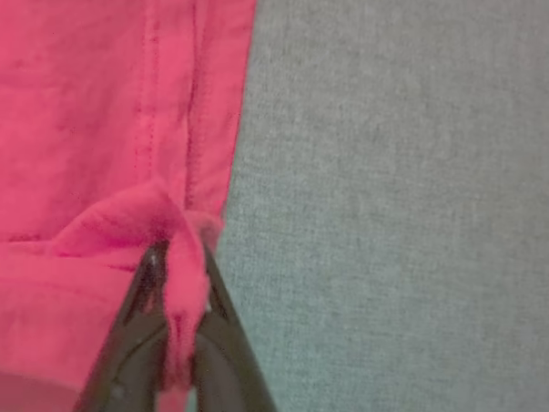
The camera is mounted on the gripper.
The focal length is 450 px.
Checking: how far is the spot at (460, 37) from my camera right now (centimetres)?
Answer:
It's roughly 18.7 centimetres from the lens.
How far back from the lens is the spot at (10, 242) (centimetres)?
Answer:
The camera is 10.9 centimetres from the spot at (10, 242).
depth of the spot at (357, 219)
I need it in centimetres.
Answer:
Maybe 16.3 centimetres.
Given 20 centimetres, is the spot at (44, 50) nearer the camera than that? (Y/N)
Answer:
Y.
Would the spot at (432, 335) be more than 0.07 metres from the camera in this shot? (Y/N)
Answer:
Y.
